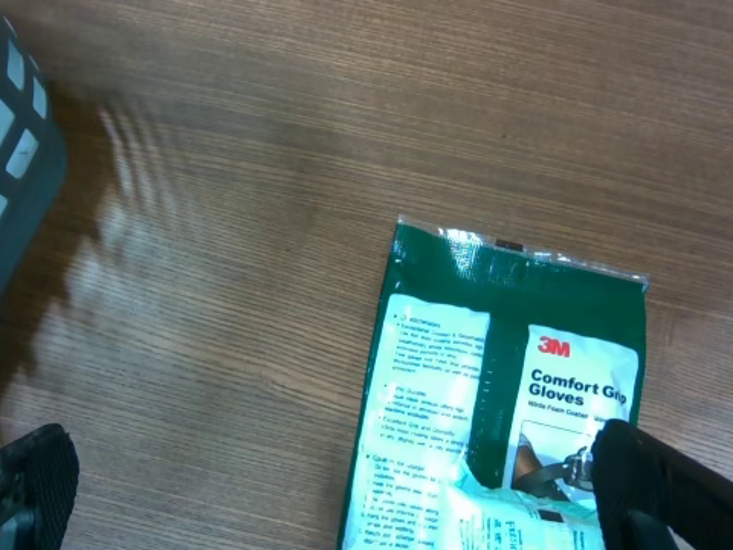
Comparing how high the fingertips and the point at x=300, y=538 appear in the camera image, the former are higher.
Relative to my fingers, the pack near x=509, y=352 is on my right.
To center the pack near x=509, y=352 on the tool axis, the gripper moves 3.4 inches to the right and 2.7 inches down.
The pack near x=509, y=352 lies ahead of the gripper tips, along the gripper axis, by 5.2 inches.
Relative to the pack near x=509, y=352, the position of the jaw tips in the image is lower.
